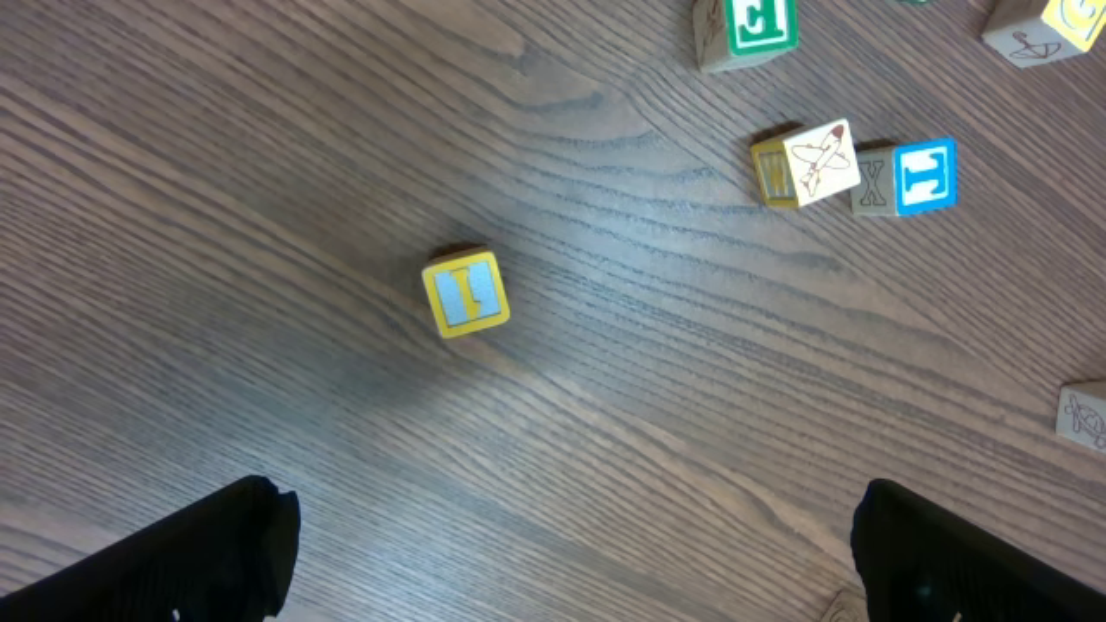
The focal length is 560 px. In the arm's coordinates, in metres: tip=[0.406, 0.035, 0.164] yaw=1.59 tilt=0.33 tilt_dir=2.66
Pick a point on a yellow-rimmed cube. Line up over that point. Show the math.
Yellow-rimmed cube: pixel (462, 282)
Where the gripper would land: (493, 325)
Offset right in the picture ≈ -0.015 m
Offset up in the picture ≈ 0.023 m
Picture right, in the arm's axes = (cos(yaw), sin(yaw)) = (cos(1.59), sin(1.59)) = (-0.019, 1.000)
Picture up, in the arm's axes = (-sin(yaw), cos(yaw)) = (-1.000, -0.019)
Move = offset right × picture right + offset up × picture up = -0.015 × (-0.019, 1.000) + 0.023 × (-1.000, -0.019) = (-0.023, -0.015) m
New position = tip + move = (0.406, 0.035) + (-0.023, -0.015) = (0.383, 0.020) m
Length of the move = √((-0.023)² + (-0.015)²) = 0.027 m
Lined up already (within 0.02 m)? 0.027 ≥ 0.02, so no
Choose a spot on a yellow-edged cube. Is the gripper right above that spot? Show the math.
Yellow-edged cube: pixel (804, 163)
Where the gripper would land: (493, 325)
Offset right in the picture ≈ 0.129 m
Offset up in the picture ≈ 0.074 m
Picture right, in the arm's axes = (cos(yaw), sin(yaw)) = (cos(1.59), sin(1.59)) = (-0.019, 1.000)
Picture up, in the arm's axes = (-sin(yaw), cos(yaw)) = (-1.000, -0.019)
Move = offset right × picture right + offset up × picture up = 0.129 × (-0.019, 1.000) + 0.074 × (-1.000, -0.019) = (-0.076, 0.128) m
New position = tip + move = (0.406, 0.035) + (-0.076, 0.128) = (0.330, 0.163) m
Length of the move = √((-0.076)² + 0.128²) = 0.149 m
Lined up (within 0.02 m)? 0.149 ≥ 0.02, so no
